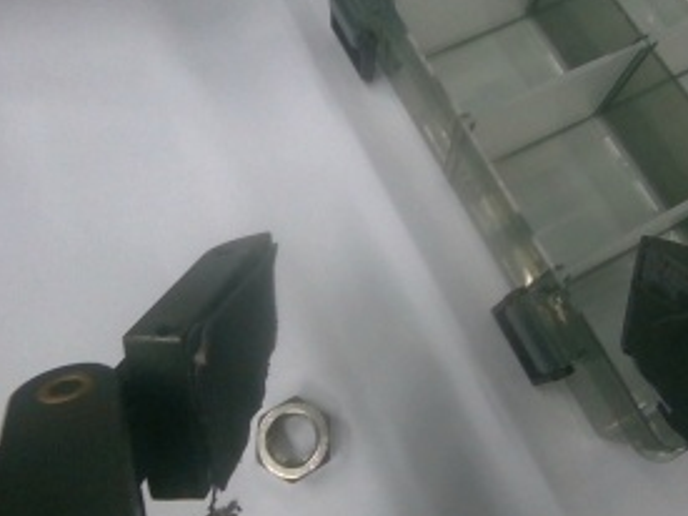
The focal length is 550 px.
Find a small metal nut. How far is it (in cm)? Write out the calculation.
Position in the image: (293, 469)
Edge pixels: (259, 462), (325, 417)
Size in pixels = sqrt((325 - 259)^2 + (462 - 417)^2) = 80 px
True size ≈ 2.2 cm
Depth = focal length * true size / size in pixels = 550 * 2.2 / 80 = 15.1 cm
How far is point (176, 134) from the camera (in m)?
0.19
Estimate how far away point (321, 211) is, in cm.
18.5
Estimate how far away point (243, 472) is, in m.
0.16
